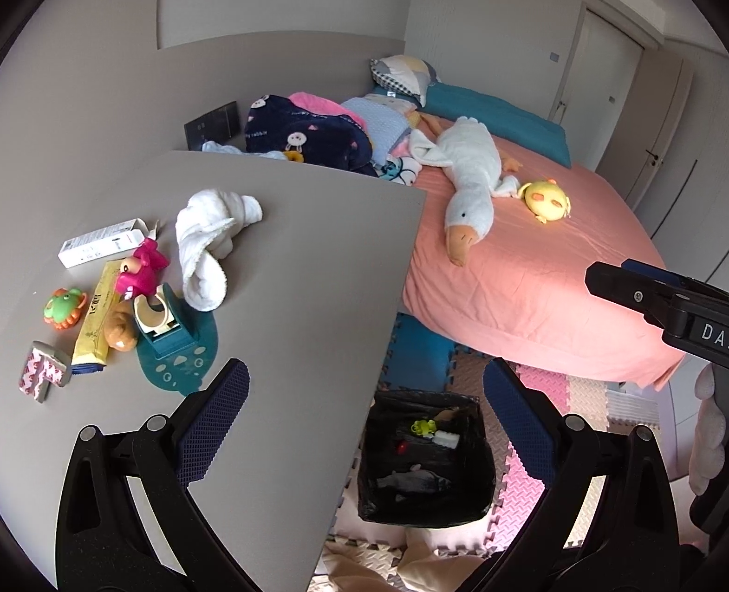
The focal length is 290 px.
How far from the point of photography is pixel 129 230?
23.5 centimetres

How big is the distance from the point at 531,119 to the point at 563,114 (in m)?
2.365

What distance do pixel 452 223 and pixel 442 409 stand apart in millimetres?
541

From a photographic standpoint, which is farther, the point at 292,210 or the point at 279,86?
the point at 279,86

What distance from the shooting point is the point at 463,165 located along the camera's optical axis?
2.818ft

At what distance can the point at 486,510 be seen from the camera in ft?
1.699

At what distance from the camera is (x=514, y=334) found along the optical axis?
899 mm

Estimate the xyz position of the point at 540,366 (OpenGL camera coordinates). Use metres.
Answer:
(0.721, -0.295, -0.993)

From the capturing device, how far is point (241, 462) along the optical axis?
0.504 ft

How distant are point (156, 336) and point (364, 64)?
1658 millimetres

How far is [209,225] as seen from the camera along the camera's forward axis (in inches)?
8.68

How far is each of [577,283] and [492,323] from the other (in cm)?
32.5

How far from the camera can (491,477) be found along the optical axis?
0.573 meters

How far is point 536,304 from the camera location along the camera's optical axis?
787mm

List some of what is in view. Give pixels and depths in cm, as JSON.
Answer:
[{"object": "desk", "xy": [297, 281], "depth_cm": 25.1}, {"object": "pink toy", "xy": [141, 270], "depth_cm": 20.0}]

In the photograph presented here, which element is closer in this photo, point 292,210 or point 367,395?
point 367,395

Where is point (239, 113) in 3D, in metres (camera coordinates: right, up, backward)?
(-0.311, 0.447, -0.553)

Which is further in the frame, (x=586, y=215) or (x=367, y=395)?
(x=586, y=215)
